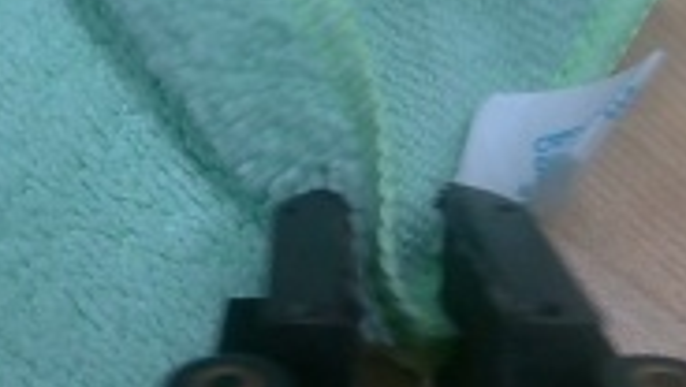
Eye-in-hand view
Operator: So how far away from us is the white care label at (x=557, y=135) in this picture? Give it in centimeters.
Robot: 10.6 centimeters
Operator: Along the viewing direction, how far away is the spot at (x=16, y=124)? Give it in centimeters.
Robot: 11.3 centimeters
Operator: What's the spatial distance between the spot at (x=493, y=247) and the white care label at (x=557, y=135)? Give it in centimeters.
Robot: 2.9 centimeters
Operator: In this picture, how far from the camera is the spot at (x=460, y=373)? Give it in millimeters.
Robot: 85 millimeters
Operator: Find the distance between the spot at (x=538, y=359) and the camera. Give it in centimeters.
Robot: 7.2 centimeters
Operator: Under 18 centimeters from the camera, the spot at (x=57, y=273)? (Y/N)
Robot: Y
